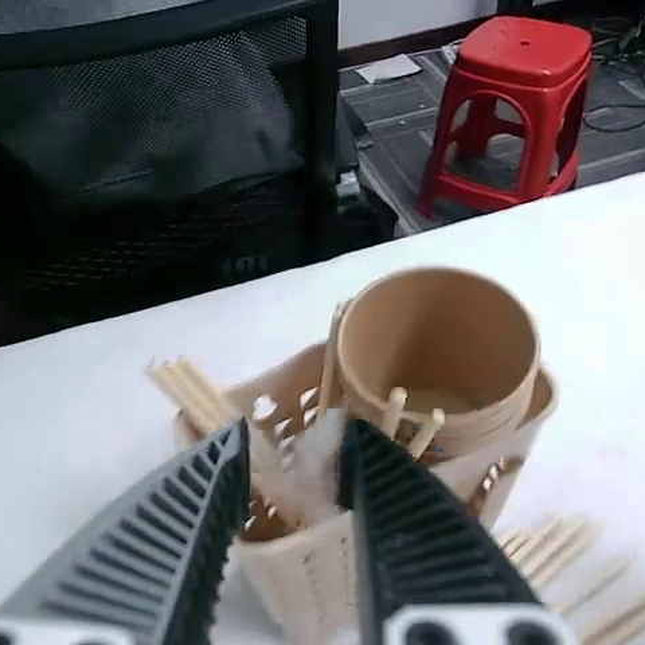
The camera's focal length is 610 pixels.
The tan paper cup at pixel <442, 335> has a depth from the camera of 26.3 cm.
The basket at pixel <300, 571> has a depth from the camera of 25.0 cm.
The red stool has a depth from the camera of 129.6 cm.
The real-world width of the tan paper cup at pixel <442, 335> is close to 7.3 cm.
